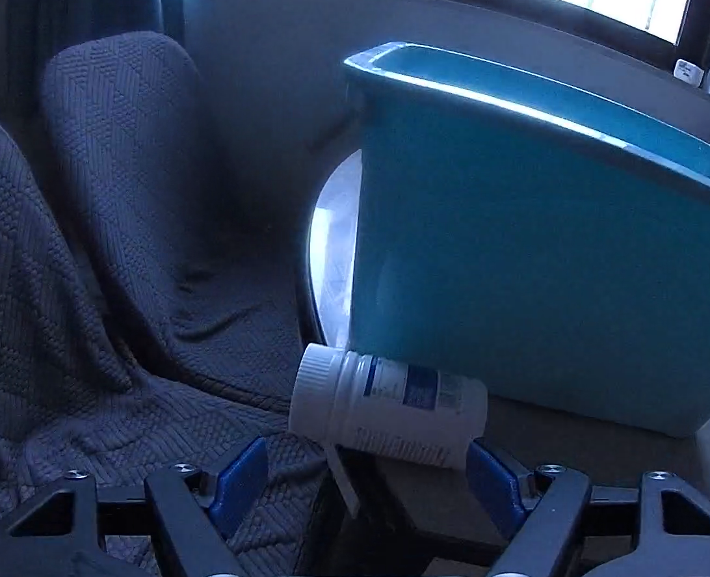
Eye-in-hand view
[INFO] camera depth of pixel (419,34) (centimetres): 83.9
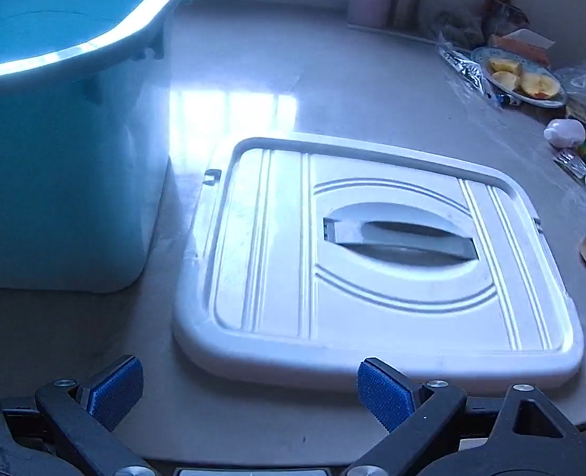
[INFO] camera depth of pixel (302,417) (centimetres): 20.9
